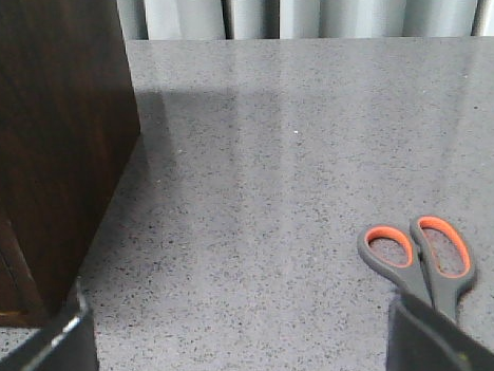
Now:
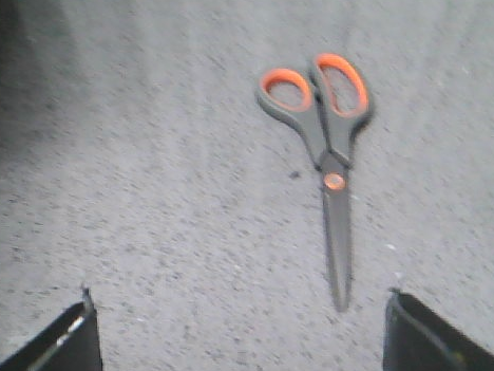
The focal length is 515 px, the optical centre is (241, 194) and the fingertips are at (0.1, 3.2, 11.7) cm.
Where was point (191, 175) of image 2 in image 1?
[295, 320]
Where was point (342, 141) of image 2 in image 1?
[447, 302]
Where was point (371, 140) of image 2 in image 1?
[477, 305]
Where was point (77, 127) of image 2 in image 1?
[193, 263]
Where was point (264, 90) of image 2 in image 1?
[366, 244]
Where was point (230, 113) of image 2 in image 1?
[334, 263]
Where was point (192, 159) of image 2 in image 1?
[297, 303]
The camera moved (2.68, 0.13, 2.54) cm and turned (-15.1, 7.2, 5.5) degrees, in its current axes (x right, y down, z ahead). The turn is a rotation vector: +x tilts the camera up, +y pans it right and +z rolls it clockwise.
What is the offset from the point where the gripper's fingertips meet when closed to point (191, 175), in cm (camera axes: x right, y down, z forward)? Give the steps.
Match in image 1: (295, 320)
Lens distortion: small
With the camera's turn undone = (295, 320) rotated by (15.1, -7.2, -5.5) degrees = (234, 179)
Disparity in x = 234 - 191 = 43 px
Pixels from centre = 234 - 241 = -7 px
Depth = (focal length * move right - pixels from centre * move ahead) / disparity = (515 * 2.68 - (-7) * 2.54) / 43 = (1380.2 - (-17.78)) / 43 = 1397.98 / 43 = 32.5 cm
Right of the camera = (x - centre x) * depth / focal length = (191 - 241) * 32.5 / 515 = -3.2 cm
Down from the camera = (y - centre y) * depth / focal length = (175 - 194) * 32.5 / 515 = -1.2 cm
Offset = (right, down, depth) - fingertips = (-3.2, -1.2, 32.5) - (0.1, 3.2, 11.7) = (-3.3, -4.4, 20.8) cm
Between the fingers? no
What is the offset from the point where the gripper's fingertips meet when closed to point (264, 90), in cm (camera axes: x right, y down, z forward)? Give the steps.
Match in image 1: (366, 244)
Lens distortion: small
With the camera's turn undone = (366, 244) rotated by (15.1, -7.2, -5.5) degrees = (298, 99)
Disparity in x = 298 - 264 = 34 px
Pixels from centre = 298 - 241 = 57 px
Depth = (focal length * move right - pixels from centre * move ahead) / disparity = (515 * 2.68 - 57 * 2.54) / 34 = (1380.2 - 144.78) / 34 = 1235.42 / 34 = 36.3 cm
Right of the camera = (x - centre x) * depth / focal length = (264 - 241) * 36.3 / 515 = 1.6 cm
Down from the camera = (y - centre y) * depth / focal length = (90 - 194) * 36.3 / 515 = -7.3 cm
Offset = (right, down, depth) - fingertips = (1.6, -7.3, 36.3) - (0.1, 3.2, 11.7) = (1.5, -10.5, 24.6) cm
Between the fingers? no
